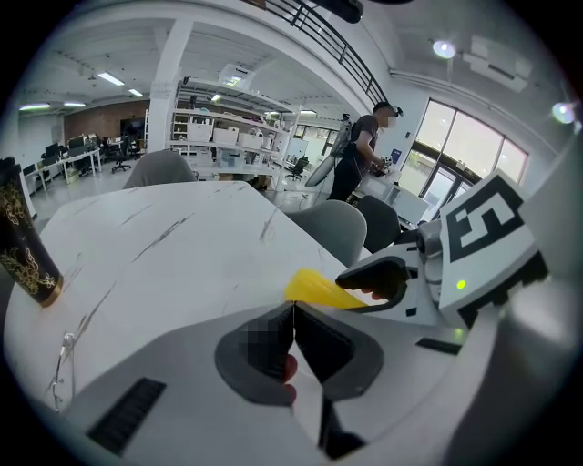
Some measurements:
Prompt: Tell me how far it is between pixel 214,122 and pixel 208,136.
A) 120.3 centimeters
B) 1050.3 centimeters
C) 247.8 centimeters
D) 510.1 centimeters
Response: D

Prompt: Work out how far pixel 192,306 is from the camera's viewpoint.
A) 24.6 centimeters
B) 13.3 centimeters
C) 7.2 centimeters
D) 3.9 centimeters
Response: B

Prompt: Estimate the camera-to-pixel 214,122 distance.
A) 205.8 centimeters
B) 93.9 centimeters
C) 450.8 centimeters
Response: C

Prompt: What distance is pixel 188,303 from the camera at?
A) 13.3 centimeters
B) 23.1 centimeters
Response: A

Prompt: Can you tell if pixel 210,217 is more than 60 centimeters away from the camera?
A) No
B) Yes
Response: A

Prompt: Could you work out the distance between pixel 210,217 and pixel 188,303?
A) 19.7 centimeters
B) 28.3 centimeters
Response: A

